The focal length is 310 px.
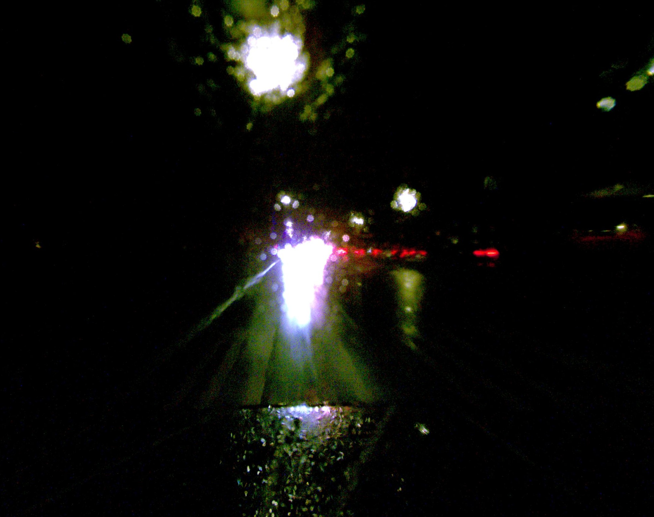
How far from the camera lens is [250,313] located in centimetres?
773

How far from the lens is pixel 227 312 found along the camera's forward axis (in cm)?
815

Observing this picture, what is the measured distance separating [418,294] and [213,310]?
265 inches

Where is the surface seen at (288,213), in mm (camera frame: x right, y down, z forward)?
(-6277, -7167, 48640)

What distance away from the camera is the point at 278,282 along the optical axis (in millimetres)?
14833

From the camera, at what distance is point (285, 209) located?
4812cm

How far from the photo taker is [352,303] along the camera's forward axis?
919 centimetres

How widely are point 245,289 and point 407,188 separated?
7722 centimetres

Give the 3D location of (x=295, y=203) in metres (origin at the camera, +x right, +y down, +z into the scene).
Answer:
(-3.11, -5.35, 29.61)

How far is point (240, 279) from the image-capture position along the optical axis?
14521 mm

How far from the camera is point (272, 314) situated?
7587 millimetres

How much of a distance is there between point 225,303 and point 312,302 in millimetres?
2625

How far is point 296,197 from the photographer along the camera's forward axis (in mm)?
28118

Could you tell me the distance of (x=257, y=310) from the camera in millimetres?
8199

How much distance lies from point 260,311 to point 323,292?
3.71m

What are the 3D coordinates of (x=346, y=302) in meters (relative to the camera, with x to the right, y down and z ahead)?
(0.54, 1.30, 9.31)

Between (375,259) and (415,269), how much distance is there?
42.6 feet
